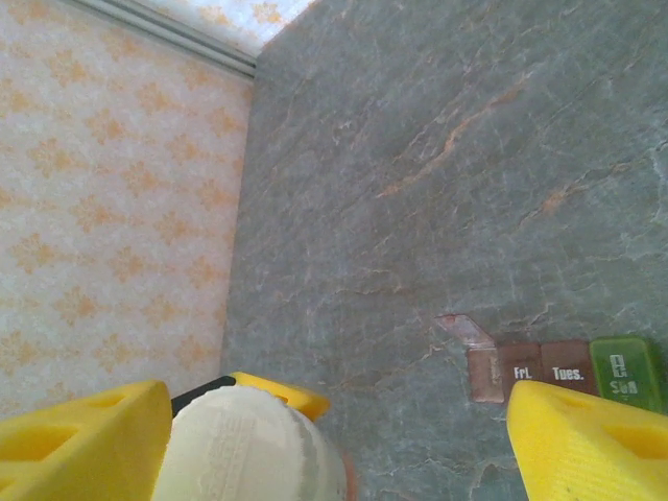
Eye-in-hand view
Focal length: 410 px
Find the real distance, not the image one, between the containers near (564, 368) and the cap near (244, 449). (in inches) Digits only. 8.4
The point at (128, 485) — depth, in inches? Digits only. 3.0
If you stretched a string from the point at (613, 358) straight to the point at (591, 390), how long would it be, in inches? Digits only. 0.9
Any idea how far the point at (128, 485) is from the point at (505, 128), in inches? Digits only. 13.0
How far is the point at (434, 330) from the point at (282, 239), in inches? Digits only. 11.5
Tell me the distance from the viewpoint to the point at (591, 390). (in inches) Digits only. 9.1
Checking: how far is the containers near (564, 368) from my camera right now, in inches? Digits only. 9.6
Compute the depth of the point at (615, 159) in camera coordinates. (in inches) Digits only. 10.1
